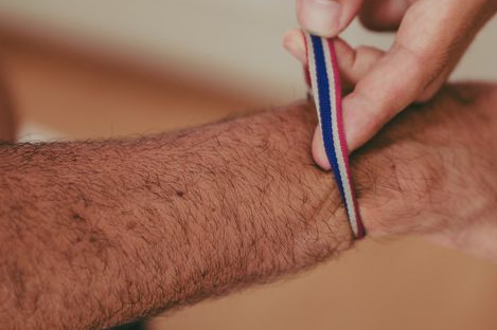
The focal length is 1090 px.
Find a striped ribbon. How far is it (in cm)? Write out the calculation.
Position in the image: (331, 120)
Opposite edges: (314, 35), (356, 238)
Apparent size = √((356 - 314)² + (238 - 35)²) = 207 px
Real size ≈ 9.0 cm
Depth = focal length · real size / apparent size = 1090 · 9.0 / 207 = 47.4 cm
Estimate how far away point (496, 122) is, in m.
0.571
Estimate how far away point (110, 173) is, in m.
0.453
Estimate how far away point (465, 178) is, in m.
0.526
